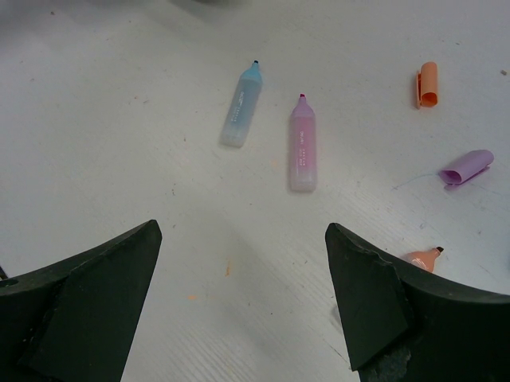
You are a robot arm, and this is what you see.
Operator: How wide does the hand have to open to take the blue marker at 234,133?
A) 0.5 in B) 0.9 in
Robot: B)
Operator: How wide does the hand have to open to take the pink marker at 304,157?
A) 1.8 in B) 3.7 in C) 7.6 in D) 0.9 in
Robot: D)
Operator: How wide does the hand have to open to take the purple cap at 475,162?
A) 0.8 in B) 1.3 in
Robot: A)
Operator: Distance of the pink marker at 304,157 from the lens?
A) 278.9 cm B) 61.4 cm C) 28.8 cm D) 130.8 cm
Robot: C)
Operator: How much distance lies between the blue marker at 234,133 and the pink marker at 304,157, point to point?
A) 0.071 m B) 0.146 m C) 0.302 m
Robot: A)
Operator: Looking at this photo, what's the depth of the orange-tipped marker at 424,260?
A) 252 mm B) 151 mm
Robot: A)
